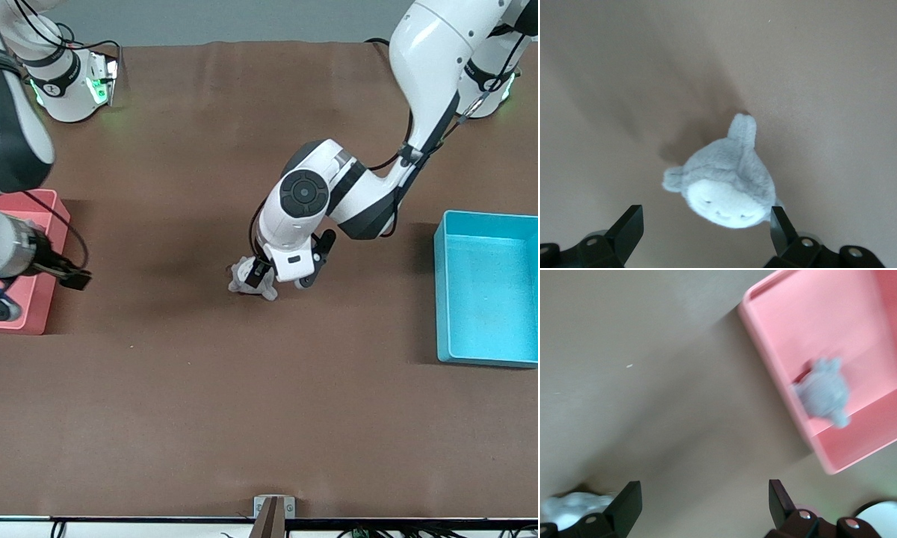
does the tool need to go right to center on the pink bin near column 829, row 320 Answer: yep
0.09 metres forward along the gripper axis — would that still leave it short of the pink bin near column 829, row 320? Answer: yep
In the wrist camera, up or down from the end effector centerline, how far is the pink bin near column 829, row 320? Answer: 0.181 metres up
